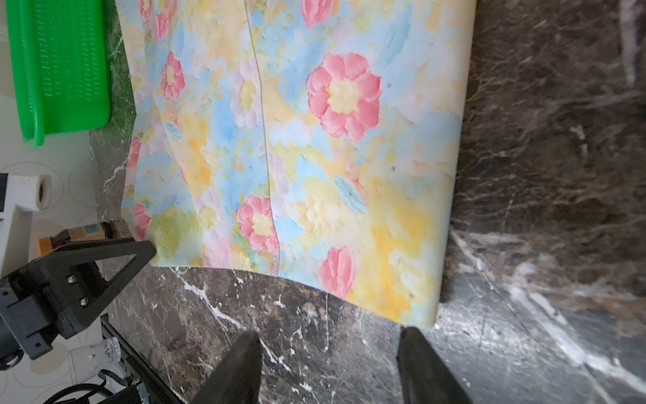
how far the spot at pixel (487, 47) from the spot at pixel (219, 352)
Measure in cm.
35.0 cm.
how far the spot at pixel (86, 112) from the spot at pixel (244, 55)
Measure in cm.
41.6 cm.
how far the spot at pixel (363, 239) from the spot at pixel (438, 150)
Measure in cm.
5.8 cm.
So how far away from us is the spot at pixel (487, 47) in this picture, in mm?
122 mm.
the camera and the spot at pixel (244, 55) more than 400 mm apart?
No.
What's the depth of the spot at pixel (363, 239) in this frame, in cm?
15.7 cm.
